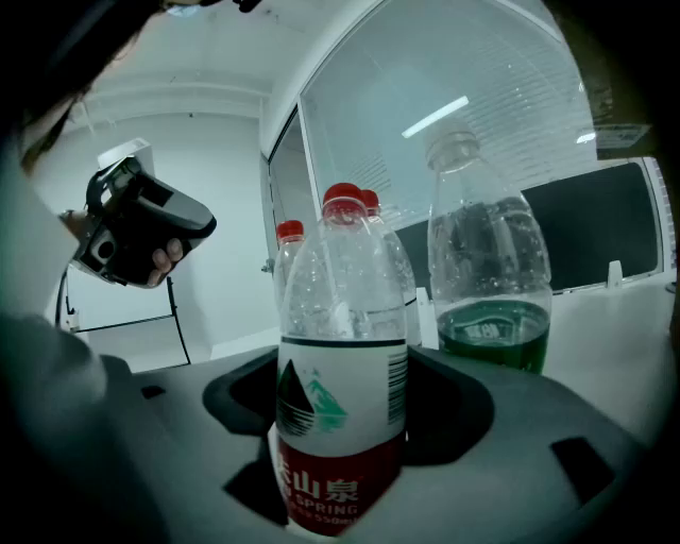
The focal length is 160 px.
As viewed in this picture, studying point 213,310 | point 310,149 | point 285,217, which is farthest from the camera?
point 285,217

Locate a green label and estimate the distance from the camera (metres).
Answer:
(322, 408), 0.062 metres

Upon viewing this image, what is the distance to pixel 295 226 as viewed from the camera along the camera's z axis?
7.03 inches

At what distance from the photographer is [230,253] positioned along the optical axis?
158.2 centimetres

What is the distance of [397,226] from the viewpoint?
2.007ft

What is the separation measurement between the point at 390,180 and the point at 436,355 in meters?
0.69

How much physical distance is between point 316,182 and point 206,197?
153.6cm

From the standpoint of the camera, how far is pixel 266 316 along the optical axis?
5.708 feet

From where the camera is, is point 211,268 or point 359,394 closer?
point 359,394

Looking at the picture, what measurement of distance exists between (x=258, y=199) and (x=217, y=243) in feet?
2.45

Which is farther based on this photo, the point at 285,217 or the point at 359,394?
the point at 285,217

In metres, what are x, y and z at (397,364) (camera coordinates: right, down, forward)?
(0.029, 0.049, 0.072)

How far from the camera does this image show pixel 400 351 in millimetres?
74

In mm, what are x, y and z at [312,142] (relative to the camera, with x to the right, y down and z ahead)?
(-184, -838, 896)

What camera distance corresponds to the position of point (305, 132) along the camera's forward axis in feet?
3.02

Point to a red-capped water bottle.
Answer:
(343, 351)

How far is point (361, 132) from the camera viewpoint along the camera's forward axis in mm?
633

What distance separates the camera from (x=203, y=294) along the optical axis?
1.38 meters

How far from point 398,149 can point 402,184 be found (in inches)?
5.96
